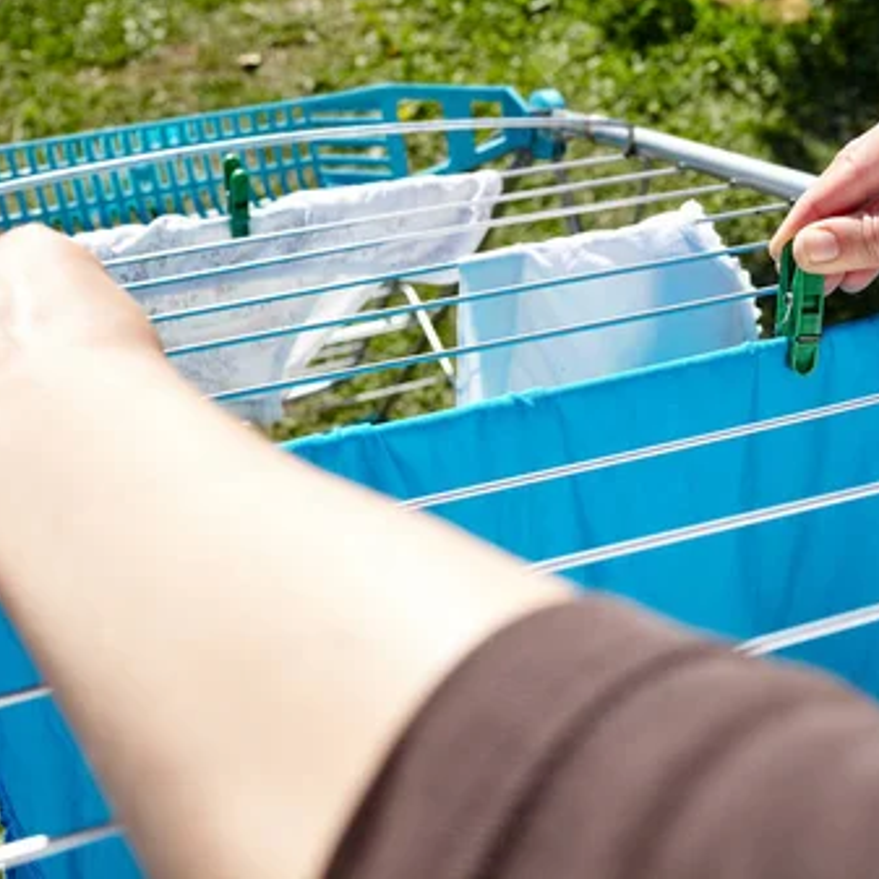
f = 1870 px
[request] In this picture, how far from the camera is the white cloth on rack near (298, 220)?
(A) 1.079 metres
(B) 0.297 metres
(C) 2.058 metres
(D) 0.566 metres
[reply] (A) 1.079 metres
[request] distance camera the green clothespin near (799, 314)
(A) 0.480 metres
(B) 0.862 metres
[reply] (B) 0.862 metres
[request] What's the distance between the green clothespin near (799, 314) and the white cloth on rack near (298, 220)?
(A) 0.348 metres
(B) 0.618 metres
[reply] (A) 0.348 metres
